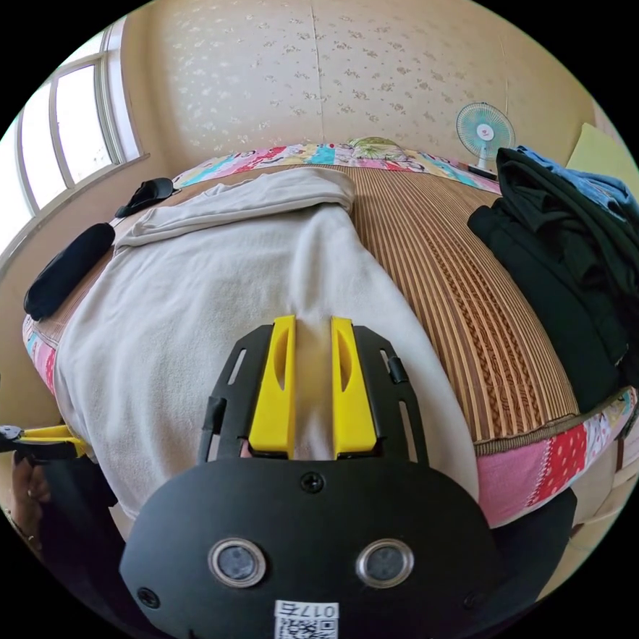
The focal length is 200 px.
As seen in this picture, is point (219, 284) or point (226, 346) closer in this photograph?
point (226, 346)

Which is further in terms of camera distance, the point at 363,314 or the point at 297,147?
the point at 297,147

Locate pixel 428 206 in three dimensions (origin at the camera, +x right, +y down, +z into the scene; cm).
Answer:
(25.9, -26.7, 40.0)

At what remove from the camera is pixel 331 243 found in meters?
0.253

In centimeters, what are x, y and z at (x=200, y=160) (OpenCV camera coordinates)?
(-104.4, -143.9, 130.3)

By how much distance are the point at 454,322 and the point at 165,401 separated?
275 mm

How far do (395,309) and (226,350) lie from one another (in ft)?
0.509

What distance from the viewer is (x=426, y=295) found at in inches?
8.31

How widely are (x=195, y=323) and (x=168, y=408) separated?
0.281 feet

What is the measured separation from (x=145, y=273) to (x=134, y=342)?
0.153m

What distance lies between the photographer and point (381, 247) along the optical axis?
27.7 cm

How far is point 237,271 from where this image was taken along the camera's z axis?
227 mm

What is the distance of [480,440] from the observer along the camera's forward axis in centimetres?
10.9

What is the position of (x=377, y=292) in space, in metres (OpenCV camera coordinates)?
(0.058, -0.028, 0.199)

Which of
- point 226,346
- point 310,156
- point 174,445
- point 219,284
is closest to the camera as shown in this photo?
point 174,445

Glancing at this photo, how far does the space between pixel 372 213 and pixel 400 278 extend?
0.658 ft

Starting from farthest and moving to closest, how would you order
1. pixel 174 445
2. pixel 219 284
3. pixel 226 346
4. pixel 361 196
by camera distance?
pixel 361 196 > pixel 219 284 > pixel 226 346 > pixel 174 445

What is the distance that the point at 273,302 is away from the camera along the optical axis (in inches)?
7.75

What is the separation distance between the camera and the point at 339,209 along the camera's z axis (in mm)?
300

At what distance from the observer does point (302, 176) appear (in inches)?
13.68

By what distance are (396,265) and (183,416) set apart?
0.276 meters

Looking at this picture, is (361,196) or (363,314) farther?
(361,196)

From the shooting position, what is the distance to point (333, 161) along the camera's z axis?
0.807 m
